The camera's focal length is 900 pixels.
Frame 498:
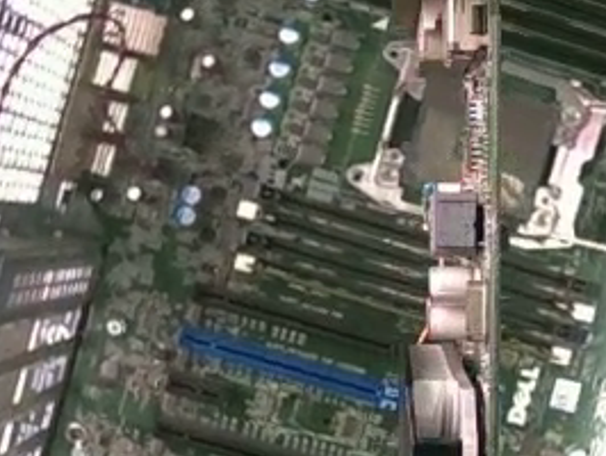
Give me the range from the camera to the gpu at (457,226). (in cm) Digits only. 14.4
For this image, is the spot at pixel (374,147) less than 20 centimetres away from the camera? No.
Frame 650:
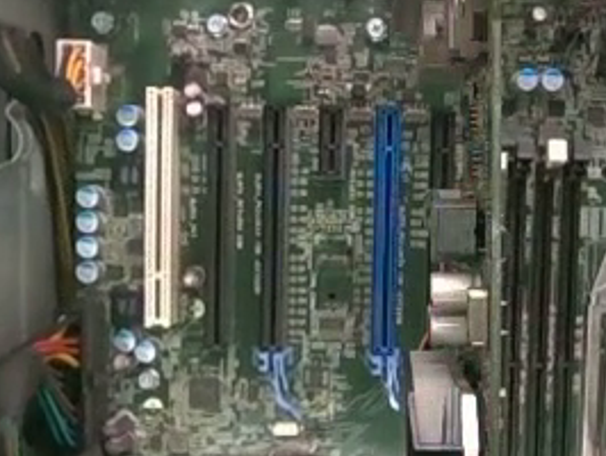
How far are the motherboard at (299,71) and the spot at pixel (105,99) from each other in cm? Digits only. 7.2
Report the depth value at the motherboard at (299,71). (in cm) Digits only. 33.8
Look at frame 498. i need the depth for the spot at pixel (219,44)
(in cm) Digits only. 39.9
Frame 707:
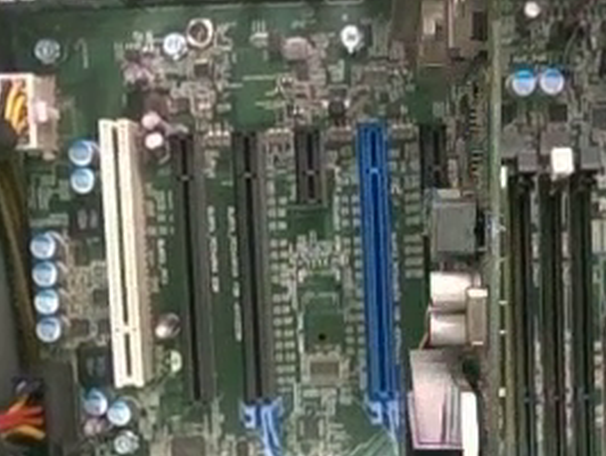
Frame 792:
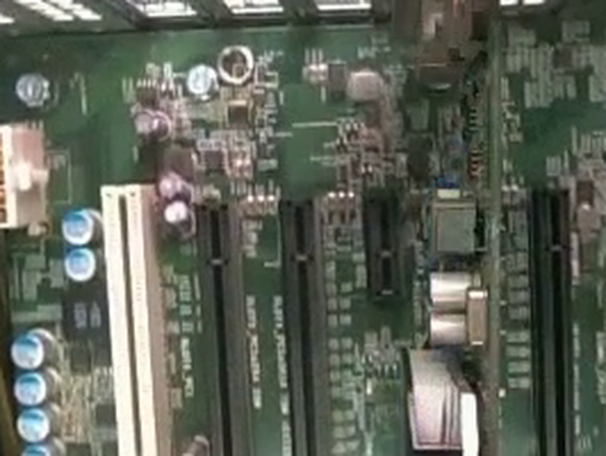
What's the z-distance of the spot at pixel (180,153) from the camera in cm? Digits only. 22.9
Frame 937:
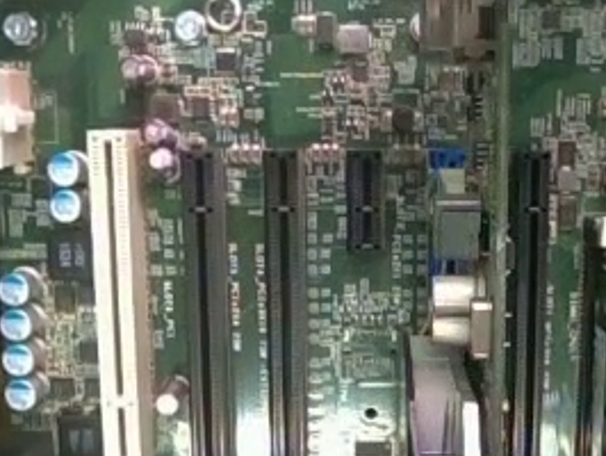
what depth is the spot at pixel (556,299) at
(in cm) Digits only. 22.7
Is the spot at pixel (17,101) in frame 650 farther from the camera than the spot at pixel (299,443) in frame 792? Yes.
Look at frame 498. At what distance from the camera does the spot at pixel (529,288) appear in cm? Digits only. 38.4
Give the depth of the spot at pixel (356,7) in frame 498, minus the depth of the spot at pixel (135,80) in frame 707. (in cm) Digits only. 8.8
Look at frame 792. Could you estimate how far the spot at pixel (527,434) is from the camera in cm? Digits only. 22.0
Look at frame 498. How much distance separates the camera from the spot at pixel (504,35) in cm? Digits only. 38.6
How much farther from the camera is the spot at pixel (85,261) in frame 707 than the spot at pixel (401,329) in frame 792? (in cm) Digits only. 8.3
